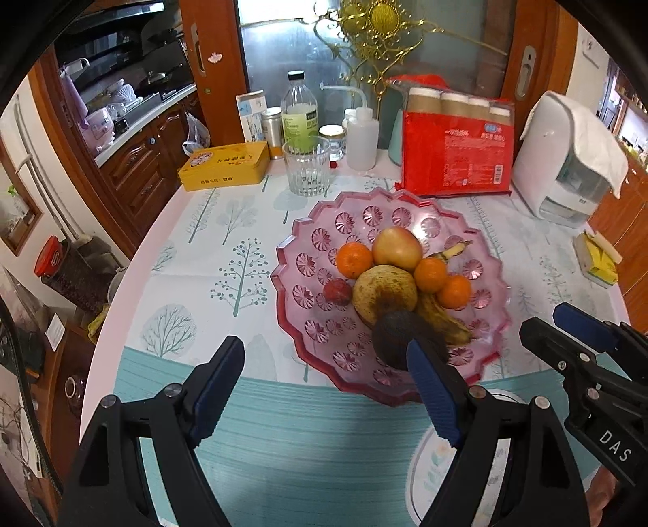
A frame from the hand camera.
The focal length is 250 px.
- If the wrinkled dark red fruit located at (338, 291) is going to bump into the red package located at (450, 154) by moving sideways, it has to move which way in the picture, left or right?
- right
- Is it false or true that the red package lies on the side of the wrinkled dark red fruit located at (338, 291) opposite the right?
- false
